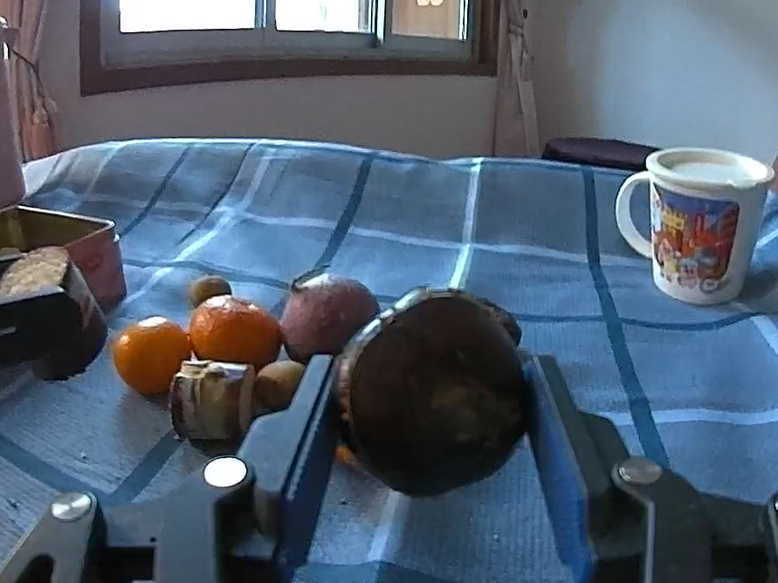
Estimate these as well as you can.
closest to cam between the dark brown rounded chunk and the oranges?
A. the oranges B. the dark brown rounded chunk
B.

Width across the dark brown rounded chunk, please.
A. 3.8 cm B. 7.5 cm
A.

